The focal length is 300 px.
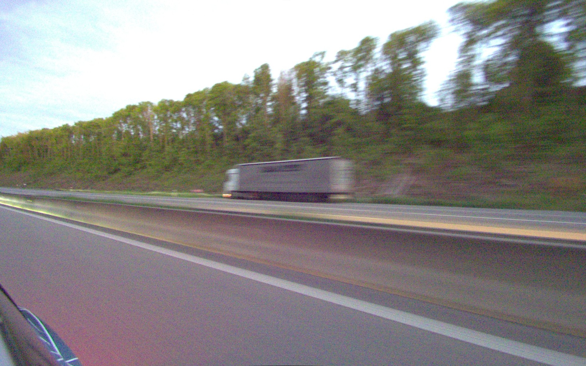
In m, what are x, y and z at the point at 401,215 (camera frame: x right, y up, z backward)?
(6.16, -1.79, -16.56)

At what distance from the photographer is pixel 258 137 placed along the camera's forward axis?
70250 millimetres

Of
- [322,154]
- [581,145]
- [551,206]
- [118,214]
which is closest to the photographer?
[118,214]

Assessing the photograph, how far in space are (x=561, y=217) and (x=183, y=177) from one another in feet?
249

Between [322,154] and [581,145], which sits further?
[322,154]

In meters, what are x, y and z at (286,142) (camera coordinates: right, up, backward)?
(-0.36, 8.51, -67.86)

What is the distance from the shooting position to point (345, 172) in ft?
92.2

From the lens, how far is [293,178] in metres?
29.9

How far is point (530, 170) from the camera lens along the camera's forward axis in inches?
1336

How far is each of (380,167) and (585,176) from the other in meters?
21.8

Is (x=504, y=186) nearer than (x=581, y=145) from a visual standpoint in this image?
Yes

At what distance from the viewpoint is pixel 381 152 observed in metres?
46.4

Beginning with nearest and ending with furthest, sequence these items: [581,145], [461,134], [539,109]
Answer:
[581,145] → [461,134] → [539,109]

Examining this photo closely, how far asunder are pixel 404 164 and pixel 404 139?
308 inches

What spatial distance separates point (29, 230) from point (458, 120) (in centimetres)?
5572

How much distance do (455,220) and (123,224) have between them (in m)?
13.9

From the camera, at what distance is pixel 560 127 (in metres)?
36.7

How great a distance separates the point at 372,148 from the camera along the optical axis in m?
54.4

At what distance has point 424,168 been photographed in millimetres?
41331

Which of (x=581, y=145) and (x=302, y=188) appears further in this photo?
(x=581, y=145)

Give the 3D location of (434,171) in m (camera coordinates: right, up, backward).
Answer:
(18.25, 1.22, -38.17)

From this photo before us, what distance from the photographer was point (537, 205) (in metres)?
20.1

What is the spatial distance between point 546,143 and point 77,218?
4708 centimetres
